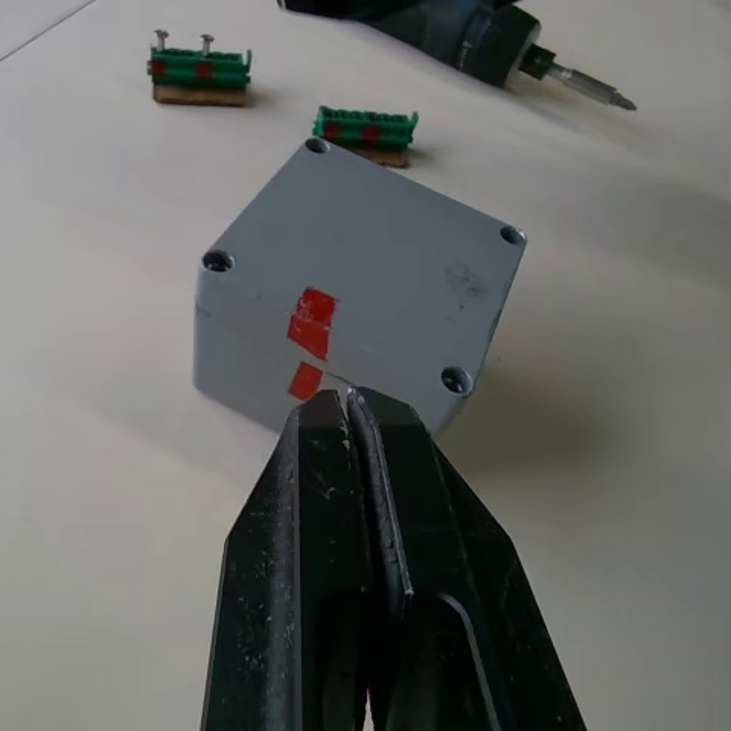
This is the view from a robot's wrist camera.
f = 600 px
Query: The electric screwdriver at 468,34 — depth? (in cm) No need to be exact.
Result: 33
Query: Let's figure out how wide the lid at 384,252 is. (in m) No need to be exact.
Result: 0.08
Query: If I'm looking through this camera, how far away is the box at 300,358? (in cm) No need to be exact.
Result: 17
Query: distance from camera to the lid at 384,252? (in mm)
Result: 173
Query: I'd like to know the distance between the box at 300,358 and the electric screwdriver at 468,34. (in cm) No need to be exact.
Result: 26
